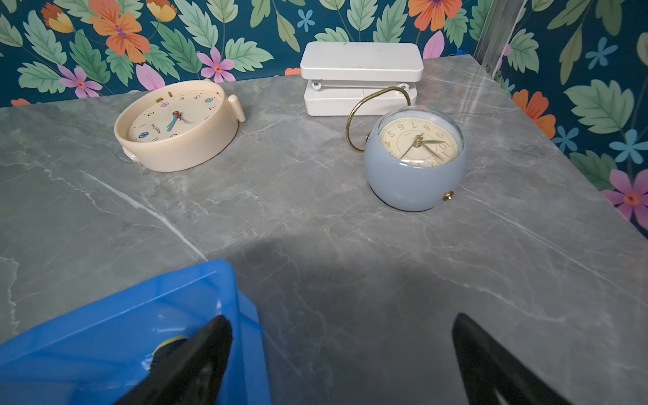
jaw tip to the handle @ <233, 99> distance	277 millimetres
